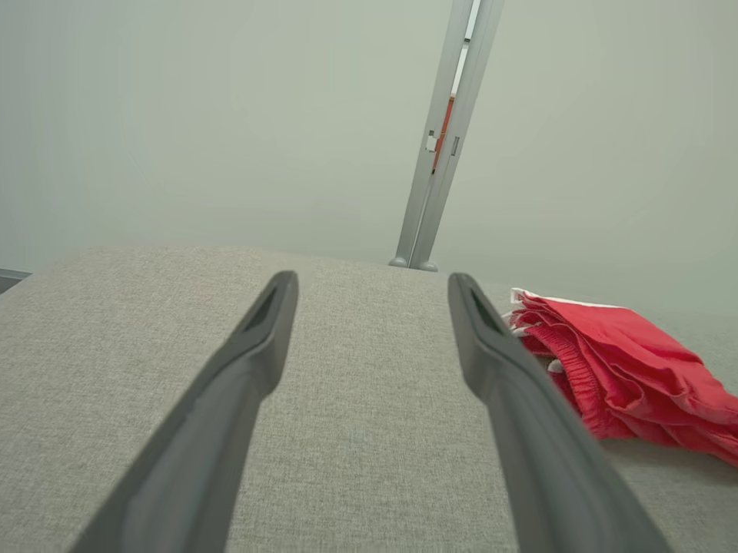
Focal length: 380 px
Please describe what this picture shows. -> Two grey gripper fingers extend over a grey fabric-like surface, with folded red cloth on the right and a metal post against a pale wall behind.
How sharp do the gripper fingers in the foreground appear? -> Slightly blurred
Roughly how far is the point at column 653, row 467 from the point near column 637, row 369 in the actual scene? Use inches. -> 2.9 in.
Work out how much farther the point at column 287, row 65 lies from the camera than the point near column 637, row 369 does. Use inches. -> 14.5 in.
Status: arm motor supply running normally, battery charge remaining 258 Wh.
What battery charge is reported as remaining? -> The remaining battery charge is reported as 258 Wh.
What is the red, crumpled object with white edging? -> It is a folded piece of red fabric, possibly a garment.
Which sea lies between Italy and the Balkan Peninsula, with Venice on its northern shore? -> The Adriatic Sea lies between Italy and the Balkan Peninsula.
